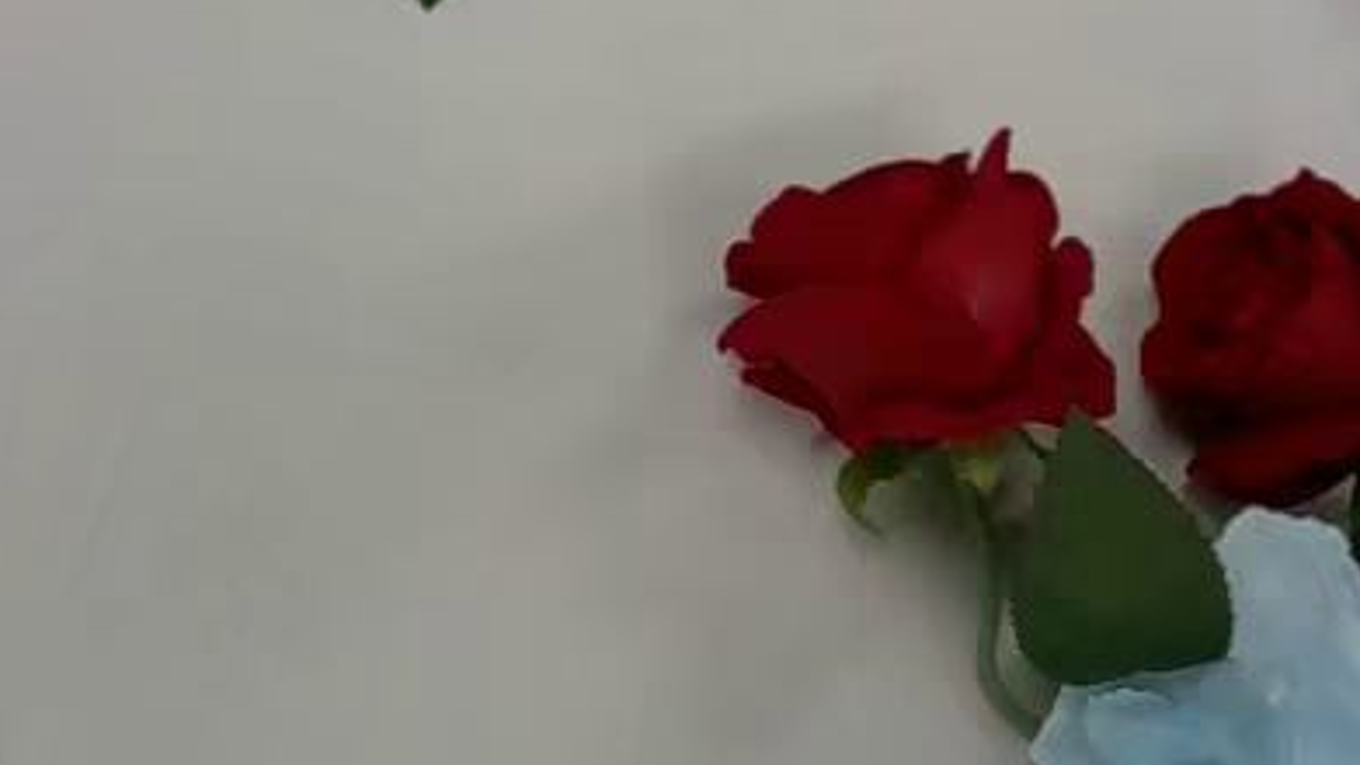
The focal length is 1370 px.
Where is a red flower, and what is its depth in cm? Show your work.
Position in the image: (906, 300)
Endpoints: (880, 167), (933, 440)
Size in the image = sqrt((933 - 880)**2 + (440 - 167)**2) = 278 px
True size ~ 6.1 cm
Distance from the camera = focal length * true size / size in the image = 1370 * 6.1 / 278 = 30.1 cm
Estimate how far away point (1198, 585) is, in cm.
26.9
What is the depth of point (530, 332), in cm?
31.8
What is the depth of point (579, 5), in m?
0.354
